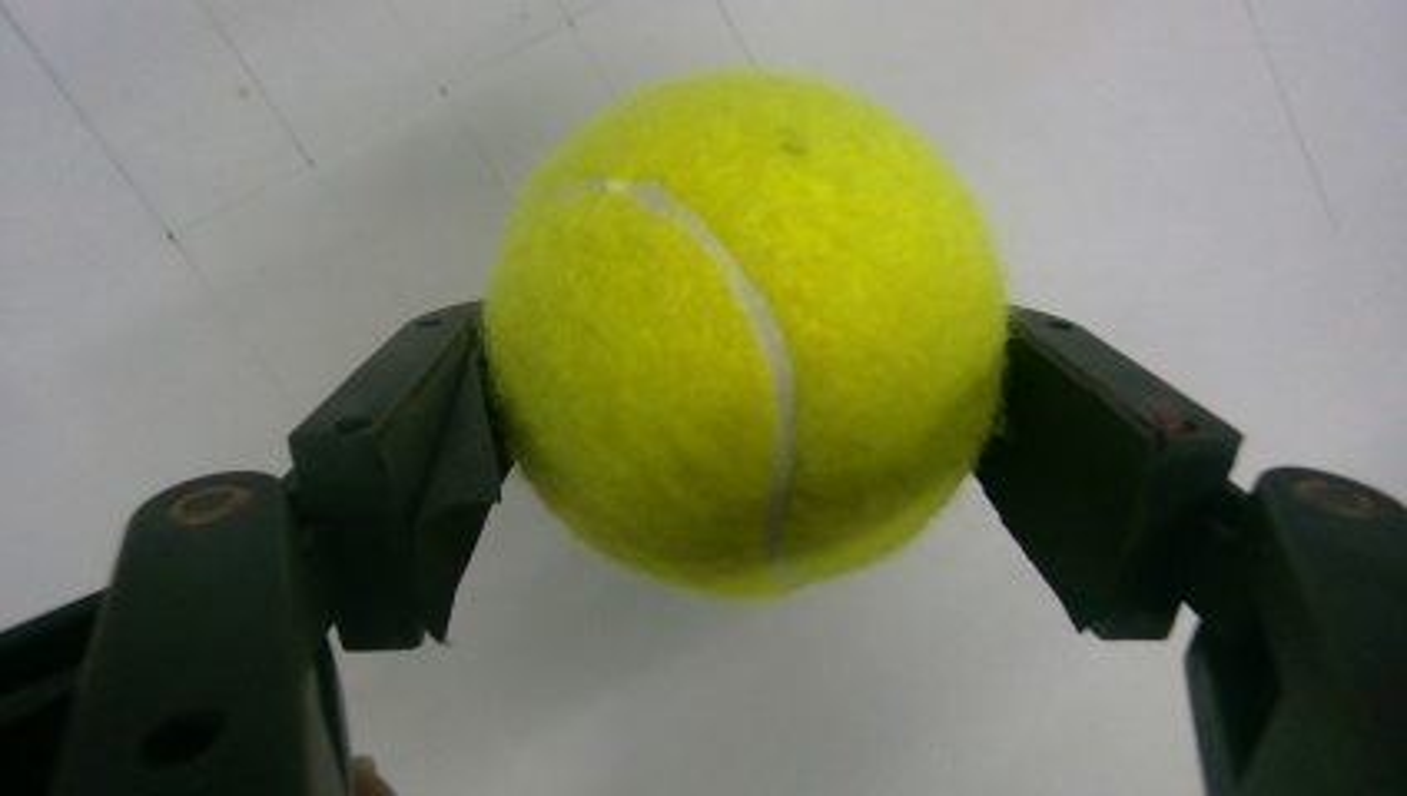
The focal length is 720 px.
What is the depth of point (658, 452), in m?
0.081
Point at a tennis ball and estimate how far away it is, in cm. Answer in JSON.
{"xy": [744, 306], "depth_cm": 7.5}
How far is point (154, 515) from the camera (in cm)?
6.9
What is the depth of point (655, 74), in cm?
15.4
